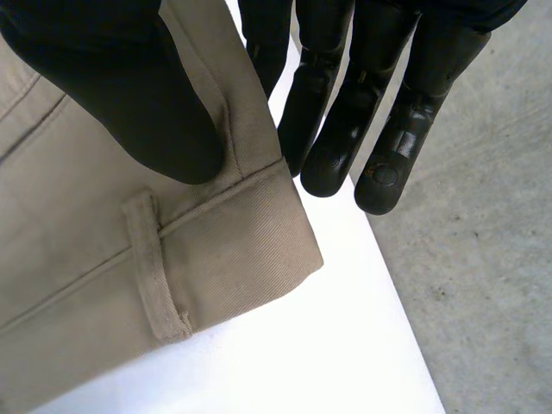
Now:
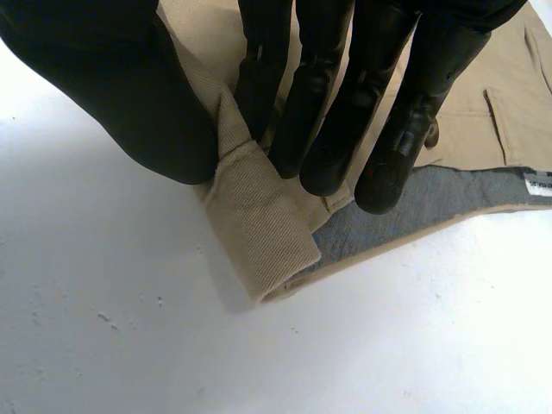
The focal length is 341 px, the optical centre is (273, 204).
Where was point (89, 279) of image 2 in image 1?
out of view
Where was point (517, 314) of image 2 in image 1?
out of view
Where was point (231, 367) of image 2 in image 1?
out of view
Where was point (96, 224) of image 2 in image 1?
out of view
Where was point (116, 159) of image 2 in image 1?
out of view
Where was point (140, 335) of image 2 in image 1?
out of view
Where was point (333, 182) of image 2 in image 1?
on the gripper
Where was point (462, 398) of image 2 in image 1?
out of view
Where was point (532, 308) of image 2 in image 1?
out of view
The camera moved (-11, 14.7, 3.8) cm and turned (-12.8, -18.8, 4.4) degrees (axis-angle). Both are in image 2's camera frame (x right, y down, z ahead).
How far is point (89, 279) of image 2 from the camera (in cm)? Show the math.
In image 1: out of view, so can't triangulate
Depth ≈ 10.9 cm
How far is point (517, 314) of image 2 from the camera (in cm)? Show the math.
In image 1: out of view, so can't triangulate
Depth ≈ 19.4 cm
